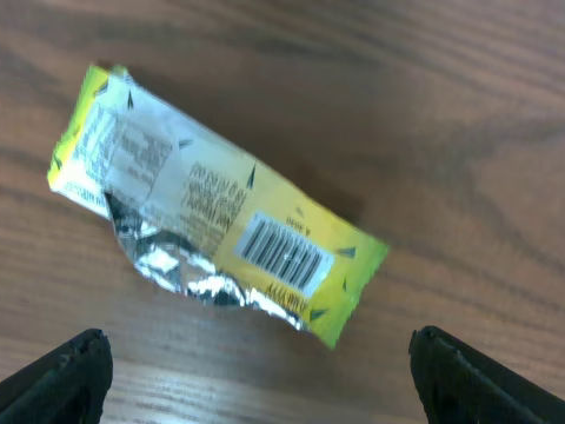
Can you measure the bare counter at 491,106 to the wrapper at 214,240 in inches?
Somewhere around 5.4 inches.
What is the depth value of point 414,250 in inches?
About 6.7 inches from the camera.
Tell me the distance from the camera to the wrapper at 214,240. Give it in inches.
Estimated at 5.1 inches.
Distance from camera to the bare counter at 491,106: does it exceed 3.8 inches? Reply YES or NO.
YES
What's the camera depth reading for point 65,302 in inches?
It's roughly 5.8 inches from the lens.
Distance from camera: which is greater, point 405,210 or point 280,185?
Point 405,210 is the farther one.
